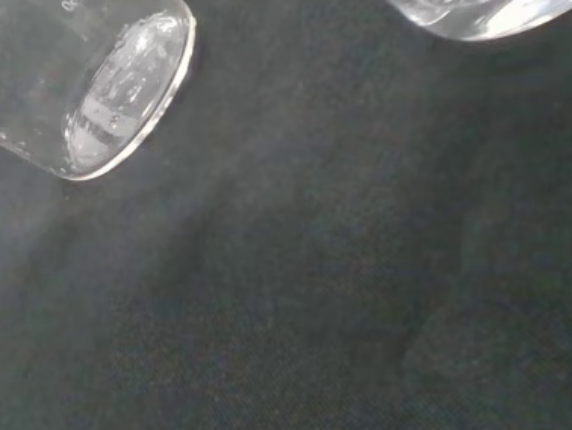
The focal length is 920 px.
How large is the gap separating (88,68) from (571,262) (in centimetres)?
15.0

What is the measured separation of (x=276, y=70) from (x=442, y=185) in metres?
0.072

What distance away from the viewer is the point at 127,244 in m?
0.228

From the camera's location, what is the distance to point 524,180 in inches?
5.75

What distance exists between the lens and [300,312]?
16.9 centimetres

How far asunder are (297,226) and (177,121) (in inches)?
2.81

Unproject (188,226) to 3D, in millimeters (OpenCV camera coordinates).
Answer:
(-22, 3, 212)

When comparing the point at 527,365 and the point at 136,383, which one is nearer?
the point at 527,365

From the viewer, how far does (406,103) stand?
0.177 meters

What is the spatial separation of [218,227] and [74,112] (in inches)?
2.61

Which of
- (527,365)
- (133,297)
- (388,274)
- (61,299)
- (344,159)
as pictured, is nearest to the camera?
(527,365)

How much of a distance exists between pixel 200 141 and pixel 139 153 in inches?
1.08

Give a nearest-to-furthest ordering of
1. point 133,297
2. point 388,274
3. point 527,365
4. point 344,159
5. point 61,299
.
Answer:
point 527,365 → point 388,274 → point 344,159 → point 133,297 → point 61,299

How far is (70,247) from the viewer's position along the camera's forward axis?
25.0cm

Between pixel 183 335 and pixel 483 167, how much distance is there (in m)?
0.074

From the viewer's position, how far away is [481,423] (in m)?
0.130

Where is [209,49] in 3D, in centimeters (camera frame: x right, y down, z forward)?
(-2.1, -4.5, 24.9)

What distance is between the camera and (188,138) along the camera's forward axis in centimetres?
23.3

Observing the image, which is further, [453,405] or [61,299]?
[61,299]

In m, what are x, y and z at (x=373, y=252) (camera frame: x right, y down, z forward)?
(0.015, 0.007, 0.163)

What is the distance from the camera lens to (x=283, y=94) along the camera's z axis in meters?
0.211

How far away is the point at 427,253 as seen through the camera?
0.503 ft
